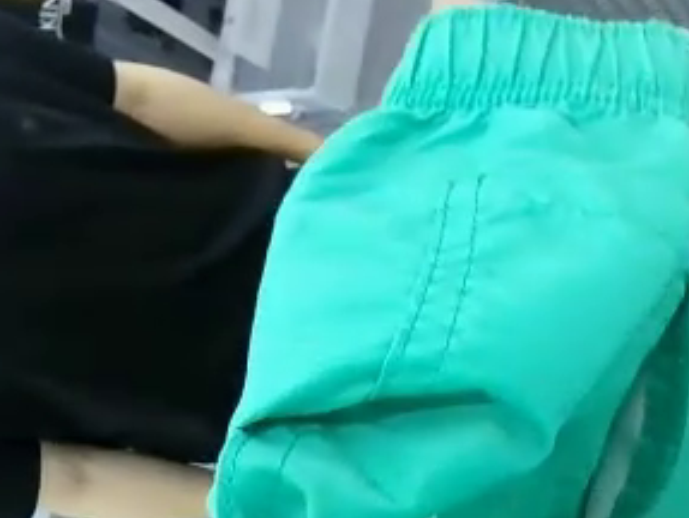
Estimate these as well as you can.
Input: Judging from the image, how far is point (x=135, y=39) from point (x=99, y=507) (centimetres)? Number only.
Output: 162.6
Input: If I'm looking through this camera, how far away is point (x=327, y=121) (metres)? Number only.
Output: 2.109
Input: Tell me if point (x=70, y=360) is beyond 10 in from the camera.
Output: Yes.
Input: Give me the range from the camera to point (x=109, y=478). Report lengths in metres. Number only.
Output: 0.799
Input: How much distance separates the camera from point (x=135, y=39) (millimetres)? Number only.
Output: 2180
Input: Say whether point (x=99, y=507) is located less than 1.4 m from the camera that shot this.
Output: Yes.
